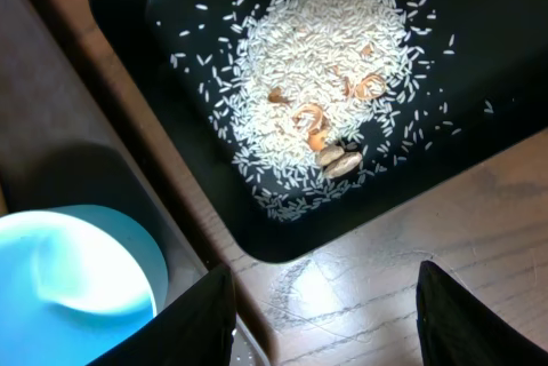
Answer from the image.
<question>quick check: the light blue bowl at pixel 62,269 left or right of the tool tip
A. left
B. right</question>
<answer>A. left</answer>
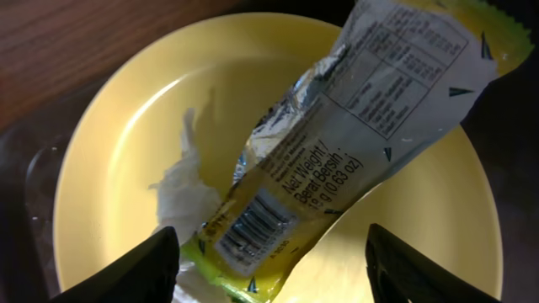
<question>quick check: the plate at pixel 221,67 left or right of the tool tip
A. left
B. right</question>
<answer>A. left</answer>
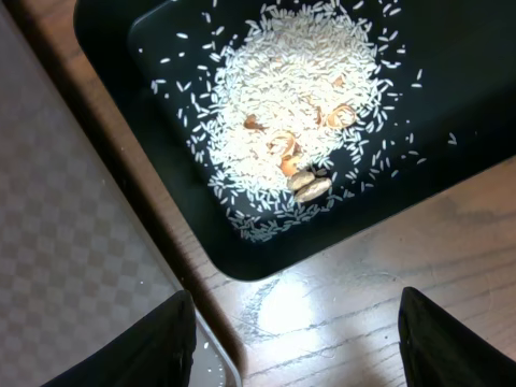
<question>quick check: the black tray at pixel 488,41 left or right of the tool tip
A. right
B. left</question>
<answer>A. right</answer>
